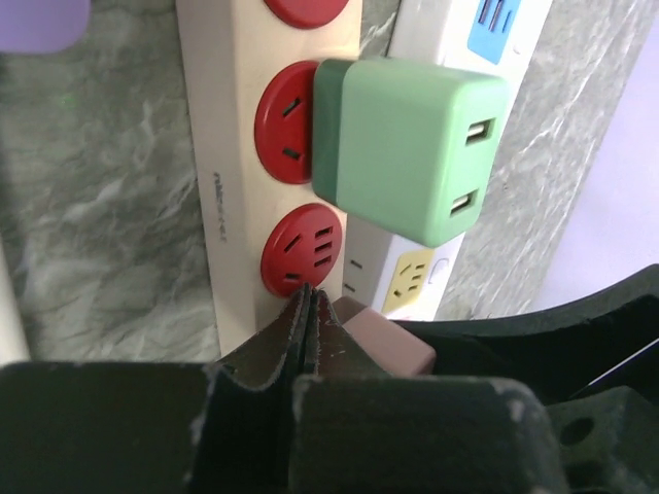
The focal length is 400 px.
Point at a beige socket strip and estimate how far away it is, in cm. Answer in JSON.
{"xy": [237, 45], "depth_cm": 9.6}
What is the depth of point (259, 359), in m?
0.082
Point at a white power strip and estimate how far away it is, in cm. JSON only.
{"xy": [434, 33], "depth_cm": 15.4}
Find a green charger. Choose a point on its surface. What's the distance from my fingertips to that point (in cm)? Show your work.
Where the fingertips would meet: at (311, 297), depth ≈ 14.9 cm
Green charger: at (408, 131), depth ≈ 9.2 cm
Ahead = object depth - fingertip depth = 9.2 - 14.9 = -5.7 cm
Right of the fingertips ≈ 2.4 cm
Down from the fingertips ≈ -4.5 cm
Distance = √(ahead² + right² + down²) = √((-5.7)² + 2.4² + (-4.5)²) = 7.6 cm
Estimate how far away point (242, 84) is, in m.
0.101
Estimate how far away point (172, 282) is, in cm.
14.7
